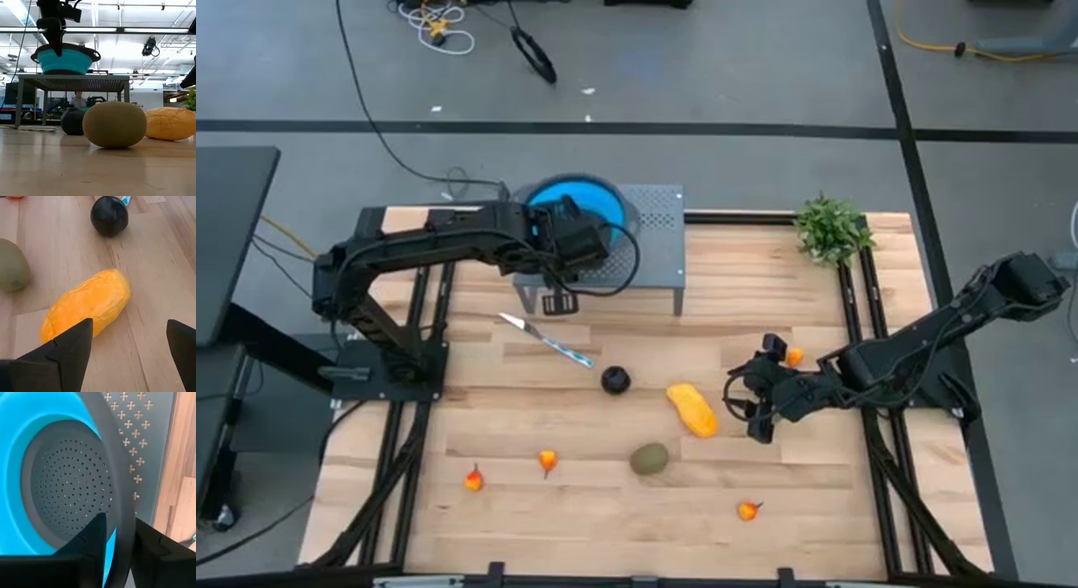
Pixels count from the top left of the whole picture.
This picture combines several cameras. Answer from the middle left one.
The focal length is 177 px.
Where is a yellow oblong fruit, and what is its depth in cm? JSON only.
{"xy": [88, 302], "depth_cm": 17.1}
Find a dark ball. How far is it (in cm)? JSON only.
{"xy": [108, 215], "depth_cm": 25.0}
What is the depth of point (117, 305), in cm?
18.3
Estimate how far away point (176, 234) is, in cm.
29.2
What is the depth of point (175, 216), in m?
0.315
